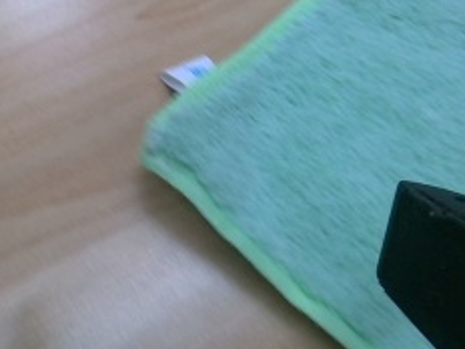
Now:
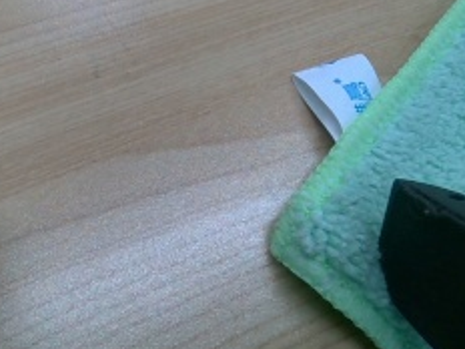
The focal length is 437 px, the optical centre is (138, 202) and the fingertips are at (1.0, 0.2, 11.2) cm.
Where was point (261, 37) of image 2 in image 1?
[116, 109]
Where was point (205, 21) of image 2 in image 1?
[72, 101]
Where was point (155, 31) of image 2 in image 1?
[33, 114]
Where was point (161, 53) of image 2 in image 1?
[38, 132]
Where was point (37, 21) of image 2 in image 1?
out of view
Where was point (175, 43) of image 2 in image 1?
[49, 122]
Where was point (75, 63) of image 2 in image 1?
out of view
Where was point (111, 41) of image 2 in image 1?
out of view
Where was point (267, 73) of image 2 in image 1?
[120, 137]
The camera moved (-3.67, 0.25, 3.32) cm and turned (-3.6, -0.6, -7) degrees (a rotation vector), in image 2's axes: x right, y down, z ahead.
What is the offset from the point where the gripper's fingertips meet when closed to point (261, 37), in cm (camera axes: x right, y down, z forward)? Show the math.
Match in image 1: (116, 109)
Lens distortion: small
Without the rotation = (116, 109) rotated by (3.6, 0.6, 7) degrees = (134, 78)
Parallax in x = 134 − 261 = -127 px
Pixels from centre = 134 − 138 = -4 px
Depth = (focal length × move right − pixels from centre × move ahead) / parallax = (437 × (-3.67) − (-4) × 3.32) / (-127) = (-1603.79 − (-13.28)) / (-127) = -1590.51 / (-127) = 12.5 cm
Right of the camera = (x − centre x) × depth / focal length = (261 − 138) × 12.5 / 437 = 3.5 cm
Down from the camera = (y − centre y) × depth / focal length = (37 − 202) × 12.5 / 437 = -4.7 cm
Offset = (right, down, depth) − fingertips = (3.5, -4.7, 12.5) − (1.0, 0.2, 11.2) = (2.5, -4.9, 1.3) cm
Between the fingers? no
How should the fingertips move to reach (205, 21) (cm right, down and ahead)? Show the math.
Match in image 1: (72, 101)
Lens distortion: small
Without the rotation = (72, 101) rotated by (3.6, 0.6, 7) degrees = (90, 65)
Parallax in x = 90 − 205 = -115 px
Pixels from centre = 90 − 138 = -48 px
Depth = (focal length × move right − pixels from centre × move ahead) / parallax = (437 × (-3.67) − (-48) × 3.32) / (-115) = (-1603.79 − (-159.36)) / (-115) = -1444.43 / (-115) = 12.6 cm
Right of the camera = (x − centre x) × depth / focal length = (205 − 138) × 12.6 / 437 = 1.9 cm
Down from the camera = (y − centre y) × depth / focal length = (21 − 202) × 12.6 / 437 = -5.2 cm
Offset = (right, down, depth) − fingertips = (1.9, -5.2, 12.6) − (1.0, 0.2, 11.2) = (0.9, -5.4, 1.4) cm
Between the fingers? no
